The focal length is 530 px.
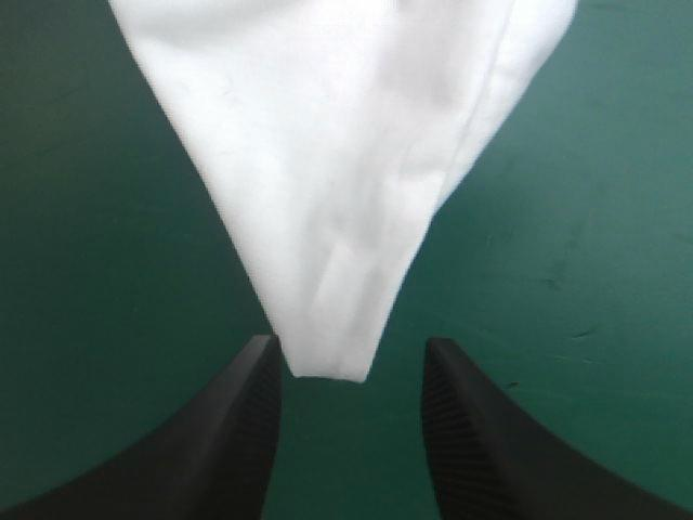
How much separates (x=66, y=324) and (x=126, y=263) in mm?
35

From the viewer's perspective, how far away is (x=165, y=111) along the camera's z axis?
16.4 centimetres

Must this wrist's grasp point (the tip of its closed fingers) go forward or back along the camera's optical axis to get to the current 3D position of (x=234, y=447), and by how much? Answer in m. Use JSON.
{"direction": "back", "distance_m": 0.041}

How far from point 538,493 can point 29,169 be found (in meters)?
0.186

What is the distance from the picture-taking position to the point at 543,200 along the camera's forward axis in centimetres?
17.1

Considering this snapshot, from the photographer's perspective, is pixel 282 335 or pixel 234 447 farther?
pixel 282 335

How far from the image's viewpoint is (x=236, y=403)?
0.289 feet

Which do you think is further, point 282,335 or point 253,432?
point 282,335

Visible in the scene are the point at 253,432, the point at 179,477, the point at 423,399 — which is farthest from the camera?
the point at 423,399

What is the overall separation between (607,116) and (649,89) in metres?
0.013

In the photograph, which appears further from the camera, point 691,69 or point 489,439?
point 691,69

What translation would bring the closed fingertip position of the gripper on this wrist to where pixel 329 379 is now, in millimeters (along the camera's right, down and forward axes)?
(-7, 21, 73)

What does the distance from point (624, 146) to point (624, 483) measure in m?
0.123

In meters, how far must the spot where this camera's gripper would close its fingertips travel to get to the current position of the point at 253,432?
0.032

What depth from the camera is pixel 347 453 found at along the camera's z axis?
0.202m

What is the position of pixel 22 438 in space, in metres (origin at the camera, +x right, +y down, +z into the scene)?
(-0.128, 0.081, 0.213)

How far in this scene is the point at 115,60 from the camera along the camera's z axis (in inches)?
6.79

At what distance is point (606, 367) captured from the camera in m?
0.183

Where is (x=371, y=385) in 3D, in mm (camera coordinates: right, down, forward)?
(9, 54, 193)

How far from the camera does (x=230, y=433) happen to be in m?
0.079

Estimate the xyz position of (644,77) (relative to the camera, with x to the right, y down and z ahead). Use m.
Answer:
(0.088, -0.046, 0.159)

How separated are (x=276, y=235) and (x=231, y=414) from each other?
0.095 m

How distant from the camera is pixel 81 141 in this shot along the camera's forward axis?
18.1 cm

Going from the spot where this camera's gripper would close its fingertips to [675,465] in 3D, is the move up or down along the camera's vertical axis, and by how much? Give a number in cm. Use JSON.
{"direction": "down", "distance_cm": 4.9}

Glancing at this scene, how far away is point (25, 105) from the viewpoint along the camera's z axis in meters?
0.179

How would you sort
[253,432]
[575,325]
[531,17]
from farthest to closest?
[575,325] > [531,17] > [253,432]

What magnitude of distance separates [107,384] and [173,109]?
10.9 cm
